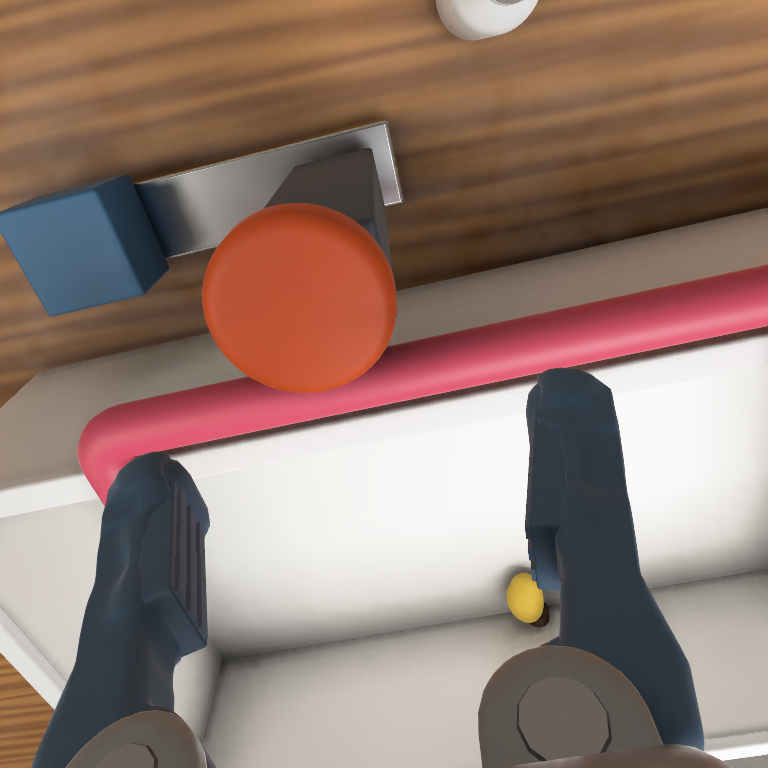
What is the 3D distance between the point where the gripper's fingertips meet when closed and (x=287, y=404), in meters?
0.07

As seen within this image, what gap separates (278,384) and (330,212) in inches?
1.63

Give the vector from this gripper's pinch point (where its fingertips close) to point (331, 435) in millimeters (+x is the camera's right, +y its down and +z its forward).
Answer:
(-15, 5, 90)

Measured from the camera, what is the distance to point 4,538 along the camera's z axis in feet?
0.91

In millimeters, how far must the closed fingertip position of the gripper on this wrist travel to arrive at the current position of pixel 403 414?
87

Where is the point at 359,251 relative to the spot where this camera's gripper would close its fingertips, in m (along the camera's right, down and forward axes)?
(0.000, -0.043, -0.006)

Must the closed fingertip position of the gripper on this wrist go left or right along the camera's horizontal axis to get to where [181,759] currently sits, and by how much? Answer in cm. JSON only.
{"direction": "left", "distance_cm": 1.8}

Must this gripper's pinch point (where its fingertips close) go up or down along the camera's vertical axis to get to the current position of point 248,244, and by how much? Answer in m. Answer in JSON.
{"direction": "up", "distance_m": 0.044}

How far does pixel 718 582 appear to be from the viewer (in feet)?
1.43

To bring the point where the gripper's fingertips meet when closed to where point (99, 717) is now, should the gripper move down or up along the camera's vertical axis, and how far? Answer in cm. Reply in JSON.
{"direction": "down", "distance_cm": 2.9}

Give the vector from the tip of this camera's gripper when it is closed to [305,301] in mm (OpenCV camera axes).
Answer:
(-12, -33, -2)

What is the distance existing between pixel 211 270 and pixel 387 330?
4.0 cm

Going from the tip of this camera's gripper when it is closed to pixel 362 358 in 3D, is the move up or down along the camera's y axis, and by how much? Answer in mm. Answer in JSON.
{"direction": "up", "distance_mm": 21}

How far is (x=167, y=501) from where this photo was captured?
10.8cm

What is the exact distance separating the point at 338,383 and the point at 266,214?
41 mm

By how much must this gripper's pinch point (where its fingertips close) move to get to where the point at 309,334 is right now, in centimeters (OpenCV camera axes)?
(-1.1, -2.6, 0.2)

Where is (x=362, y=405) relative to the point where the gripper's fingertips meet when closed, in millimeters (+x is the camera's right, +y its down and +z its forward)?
(-2, -7, 67)

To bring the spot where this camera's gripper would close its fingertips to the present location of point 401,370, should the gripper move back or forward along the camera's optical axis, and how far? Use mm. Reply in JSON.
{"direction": "forward", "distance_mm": 61}

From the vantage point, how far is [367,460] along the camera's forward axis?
37.1 centimetres

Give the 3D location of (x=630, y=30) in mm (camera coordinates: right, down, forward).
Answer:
(116, -166, 258)
